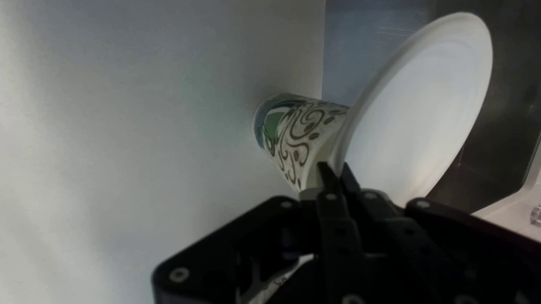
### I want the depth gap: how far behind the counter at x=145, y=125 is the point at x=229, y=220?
About 7.8 centimetres.

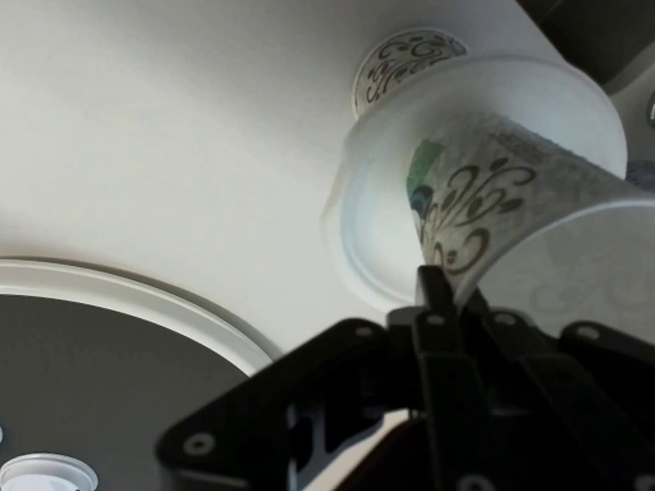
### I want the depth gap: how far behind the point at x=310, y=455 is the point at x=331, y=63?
About 22.8 centimetres.

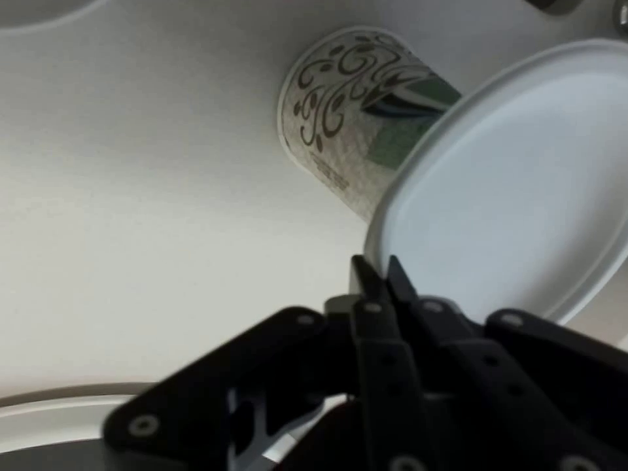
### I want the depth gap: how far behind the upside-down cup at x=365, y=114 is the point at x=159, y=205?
About 6.0 centimetres.

